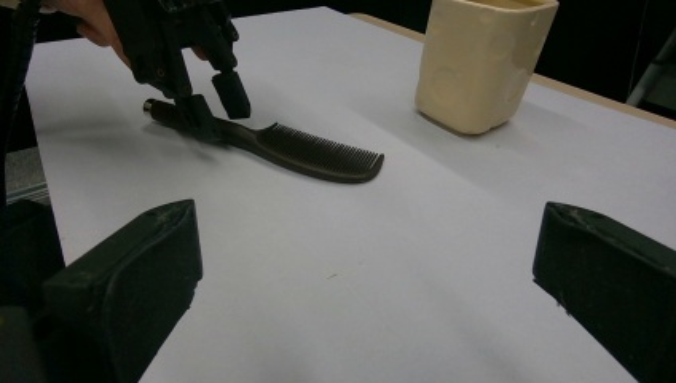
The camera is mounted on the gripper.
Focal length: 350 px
For this photo, is point column 539, row 110 or point column 571, row 171 closer to the camera?

Point column 571, row 171.

the depth at point column 271, row 327? Round it.

Roughly 17 cm.

I need the actual distance from point column 571, row 171 to point column 271, row 327, not the on-screen one. Round it.

Roughly 27 cm.

Distance, point column 539, row 110 to point column 172, row 222? Round it.

Roughly 40 cm.

Where along the depth axis is point column 652, row 213, counting from the camera? Round it.

Roughly 25 cm.

